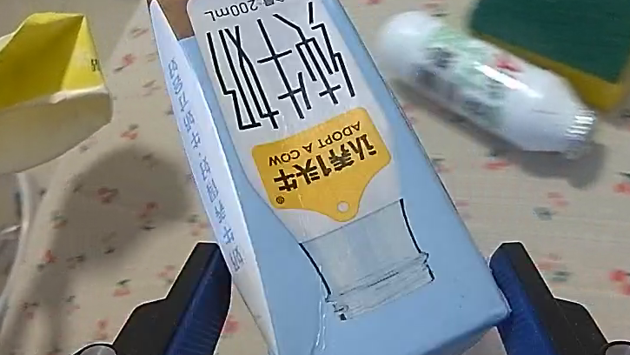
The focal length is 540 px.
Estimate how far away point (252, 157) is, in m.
0.107
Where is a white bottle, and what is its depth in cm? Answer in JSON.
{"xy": [514, 99], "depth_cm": 23.2}
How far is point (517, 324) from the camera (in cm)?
9.2
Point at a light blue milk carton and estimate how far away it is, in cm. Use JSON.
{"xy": [355, 264], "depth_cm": 10.0}
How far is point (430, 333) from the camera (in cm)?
9.3
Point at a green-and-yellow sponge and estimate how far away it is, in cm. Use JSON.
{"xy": [577, 25], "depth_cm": 24.7}
